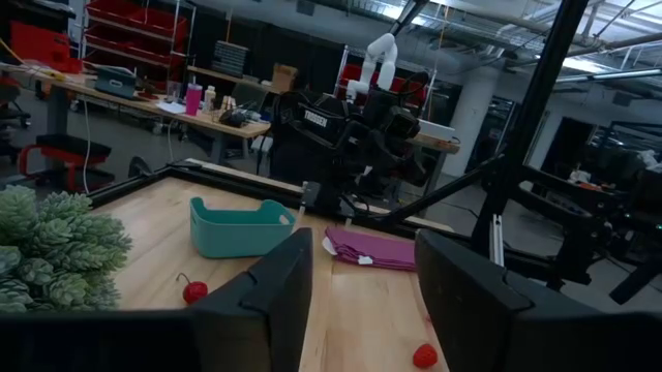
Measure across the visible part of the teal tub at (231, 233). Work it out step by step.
True size ≈ 14.3 cm
Opposite edges: (190, 227), (292, 227)
Size in the image = 292 − 190 = 102 px
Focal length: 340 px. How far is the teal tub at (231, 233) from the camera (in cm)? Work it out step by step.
Distance from the camera = focal length × true size ÷ size in the image = 340 × 14.3 ÷ 102 = 47.7 cm
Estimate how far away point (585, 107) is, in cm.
447.9
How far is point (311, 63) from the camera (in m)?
3.98
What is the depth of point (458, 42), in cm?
458.9
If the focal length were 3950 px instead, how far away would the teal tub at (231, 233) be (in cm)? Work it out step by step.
Distance from the camera = focal length × true size ÷ size in the image = 3950 × 14.3 ÷ 102 = 553.8 cm
